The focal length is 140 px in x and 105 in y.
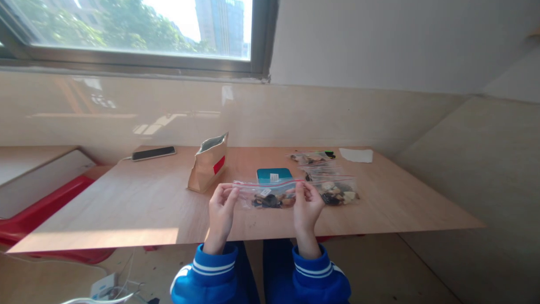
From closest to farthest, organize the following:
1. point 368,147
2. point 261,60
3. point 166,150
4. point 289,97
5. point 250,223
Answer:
point 250,223 → point 261,60 → point 289,97 → point 166,150 → point 368,147

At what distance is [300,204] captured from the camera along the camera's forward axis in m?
0.284

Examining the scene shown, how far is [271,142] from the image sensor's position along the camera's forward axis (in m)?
0.711

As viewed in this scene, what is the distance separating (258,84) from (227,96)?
2.609 ft

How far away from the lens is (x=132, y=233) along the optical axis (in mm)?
311

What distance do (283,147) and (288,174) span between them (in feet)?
0.835

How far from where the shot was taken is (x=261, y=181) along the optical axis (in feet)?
1.620

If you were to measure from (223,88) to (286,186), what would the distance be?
1.244m

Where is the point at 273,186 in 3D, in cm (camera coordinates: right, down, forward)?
(0.7, 10.1, 30.3)

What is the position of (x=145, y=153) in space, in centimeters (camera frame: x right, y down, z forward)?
(-56.2, 0.8, 58.6)

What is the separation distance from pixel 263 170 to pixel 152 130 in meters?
2.243

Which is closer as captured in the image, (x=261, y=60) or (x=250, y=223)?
(x=250, y=223)

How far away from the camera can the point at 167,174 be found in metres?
0.496

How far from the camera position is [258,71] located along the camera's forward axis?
50.1 cm

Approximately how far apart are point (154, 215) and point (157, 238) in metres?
0.080

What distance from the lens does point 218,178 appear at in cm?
51.2

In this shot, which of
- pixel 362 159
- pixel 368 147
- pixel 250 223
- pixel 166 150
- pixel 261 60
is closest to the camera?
pixel 250 223

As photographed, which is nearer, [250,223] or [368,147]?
[250,223]

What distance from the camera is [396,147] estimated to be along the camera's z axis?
2.675 ft

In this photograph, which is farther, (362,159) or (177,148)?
(362,159)

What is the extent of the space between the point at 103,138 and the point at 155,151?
4.165ft

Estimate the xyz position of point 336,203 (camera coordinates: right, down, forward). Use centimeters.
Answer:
(20.6, 21.6, 45.3)

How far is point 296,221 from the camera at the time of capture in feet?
0.886
